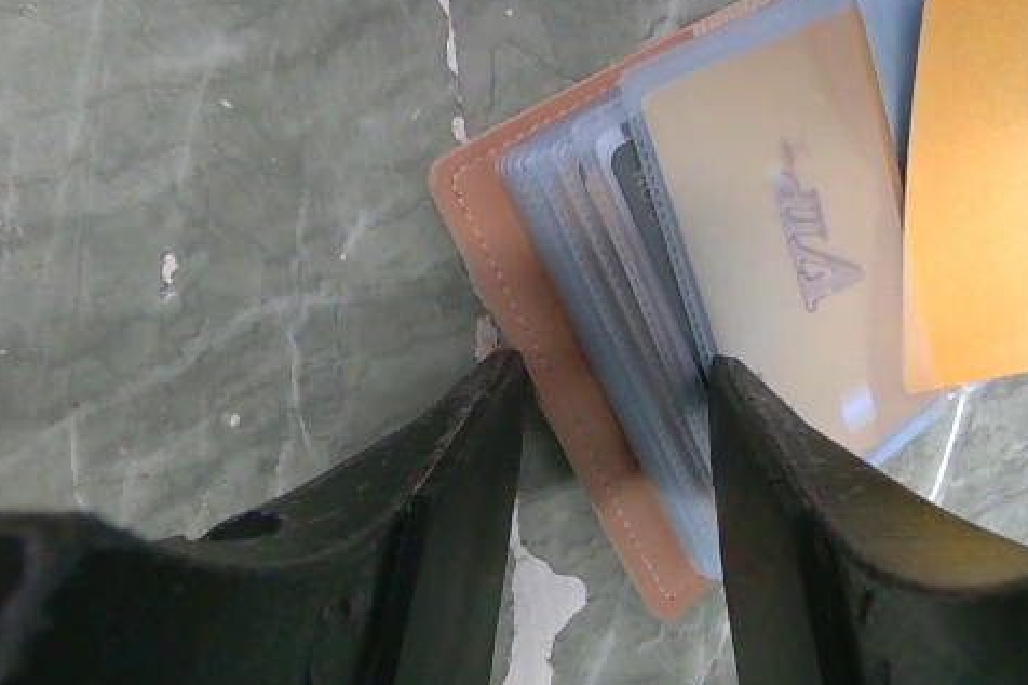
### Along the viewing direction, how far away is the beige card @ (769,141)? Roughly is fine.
Somewhere near 15 cm.

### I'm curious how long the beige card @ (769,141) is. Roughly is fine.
Approximately 8 cm.

